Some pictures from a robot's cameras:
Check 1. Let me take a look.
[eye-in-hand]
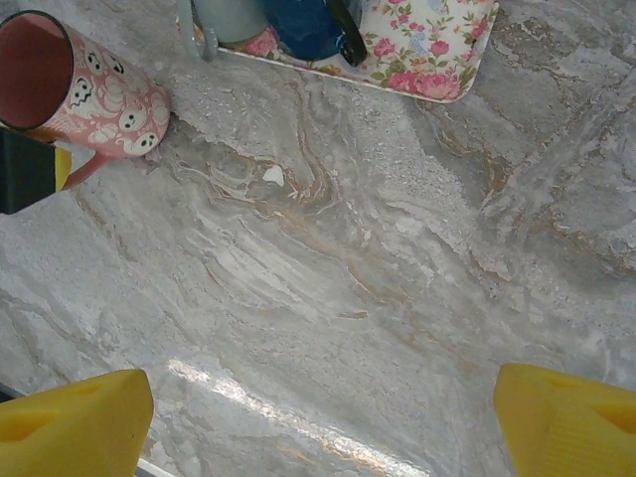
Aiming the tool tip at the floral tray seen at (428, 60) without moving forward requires 99 millimeters right and 70 millimeters up.
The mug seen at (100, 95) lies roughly 299 millimeters from the fingertips.
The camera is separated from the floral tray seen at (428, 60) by 352 millimeters.
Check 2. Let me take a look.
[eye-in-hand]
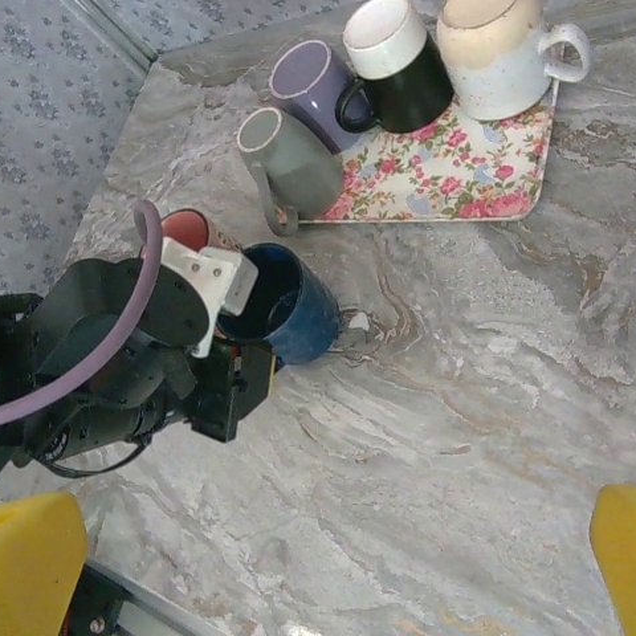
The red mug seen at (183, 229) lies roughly 439 millimeters from the fingertips.
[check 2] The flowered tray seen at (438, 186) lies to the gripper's right.
